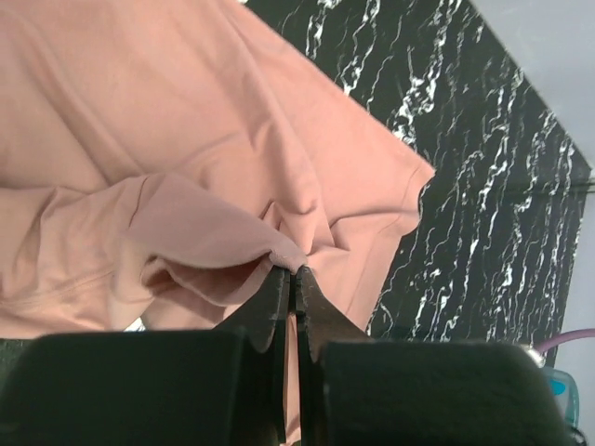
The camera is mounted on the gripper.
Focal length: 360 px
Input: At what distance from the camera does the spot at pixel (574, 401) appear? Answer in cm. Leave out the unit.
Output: 56.5
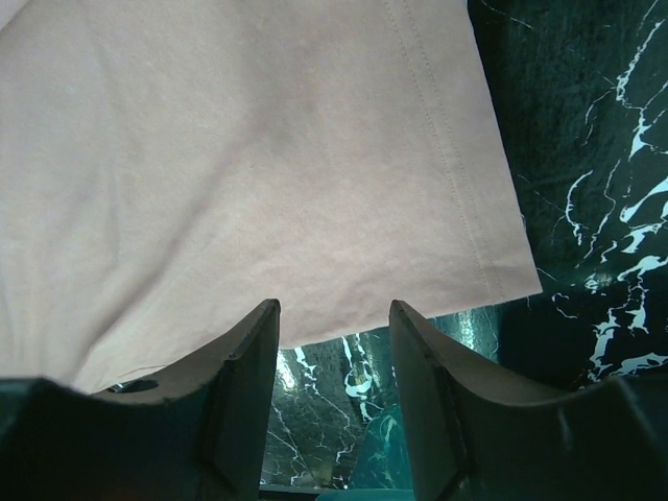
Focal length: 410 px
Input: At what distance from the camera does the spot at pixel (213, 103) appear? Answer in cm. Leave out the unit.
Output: 18.7
